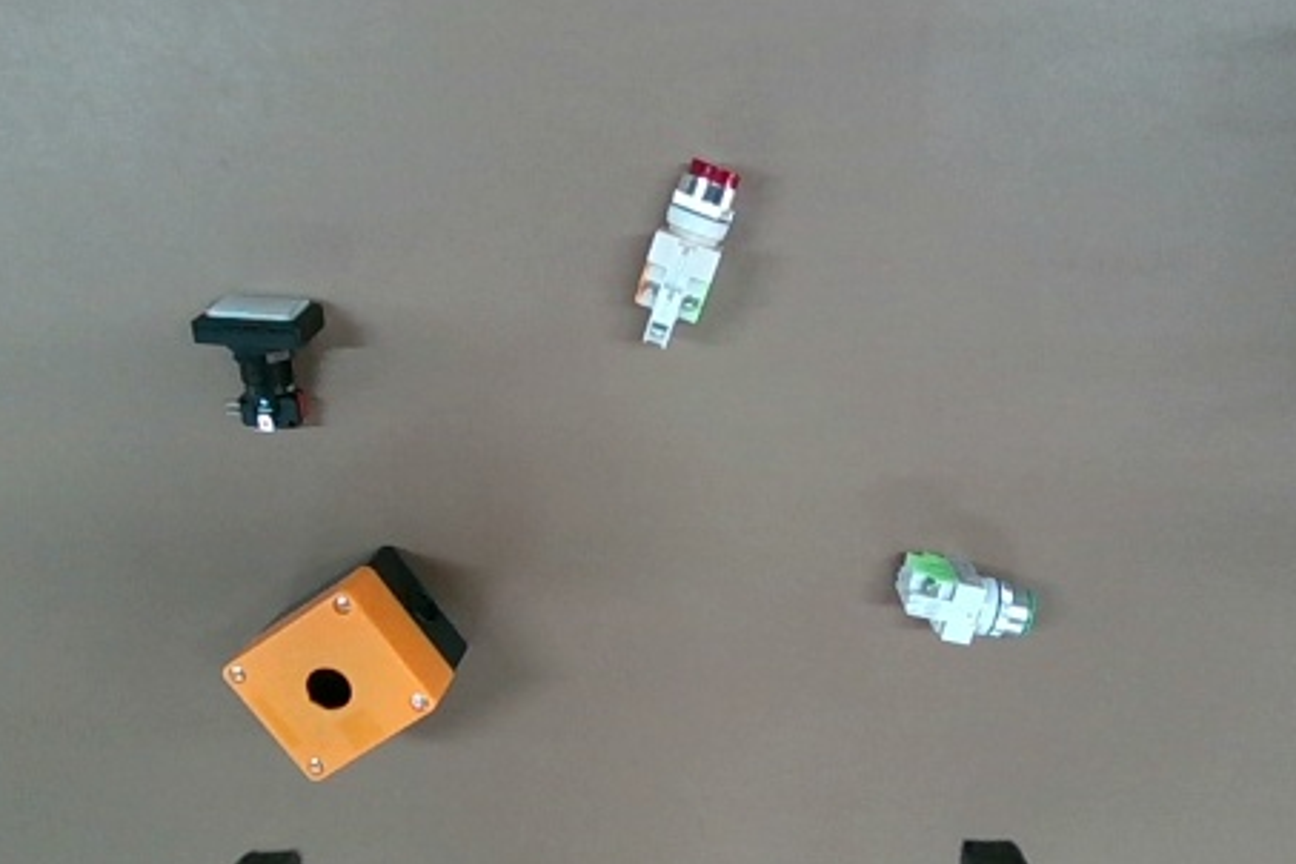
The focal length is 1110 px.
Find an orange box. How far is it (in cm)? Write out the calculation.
Position in the image: (341, 668)
Endpoints: (269, 731), (434, 607)
Size in the image = √((434 − 269)² + (731 − 607)²) = 206 px
Physical size ≈ 9.5 cm
Depth = focal length × physical size / size in the image = 1110 × 9.5 / 206 = 51.2 cm
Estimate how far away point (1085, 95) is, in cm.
49.2
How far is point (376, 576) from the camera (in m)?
0.535
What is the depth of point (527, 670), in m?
0.582
